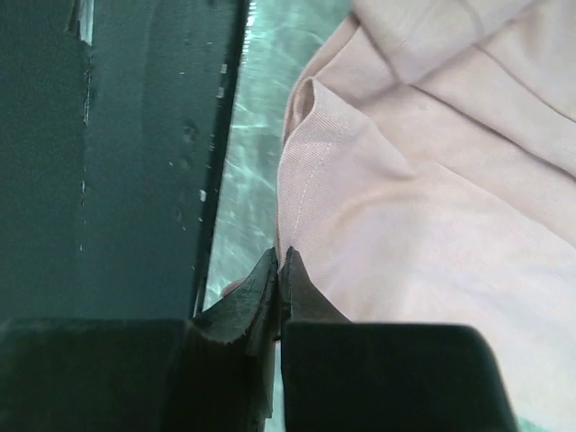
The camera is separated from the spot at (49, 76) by 16.5 centimeters.
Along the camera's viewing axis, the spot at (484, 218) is 18.6 centimeters out.
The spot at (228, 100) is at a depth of 17.3 centimeters.
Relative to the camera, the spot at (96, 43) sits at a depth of 16.1 centimeters.
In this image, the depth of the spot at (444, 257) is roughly 19.0 centimeters.
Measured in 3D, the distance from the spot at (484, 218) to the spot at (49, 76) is 22.7 centimeters.
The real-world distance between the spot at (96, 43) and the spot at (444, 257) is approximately 20.1 centimeters.
